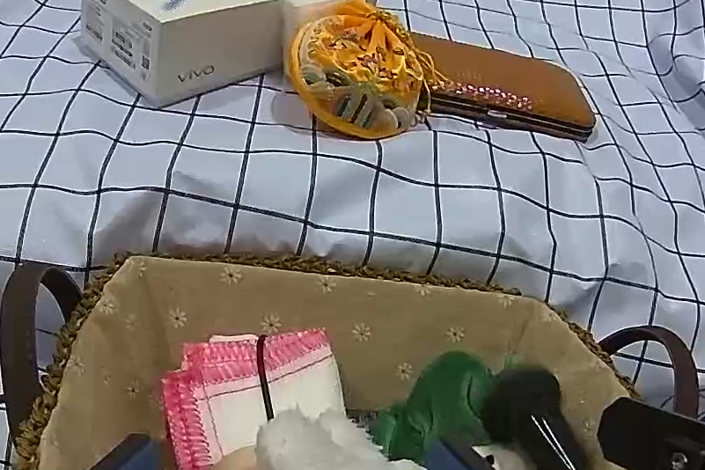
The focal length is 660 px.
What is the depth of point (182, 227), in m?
0.31
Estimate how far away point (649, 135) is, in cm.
43.1
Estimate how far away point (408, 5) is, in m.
0.51
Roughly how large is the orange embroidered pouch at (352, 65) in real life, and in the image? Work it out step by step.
True size ≈ 8.2 cm
Edge pixels: (313, 19), (407, 130)
Apparent size = √((407 - 313)² + (130 - 19)²) = 145 px
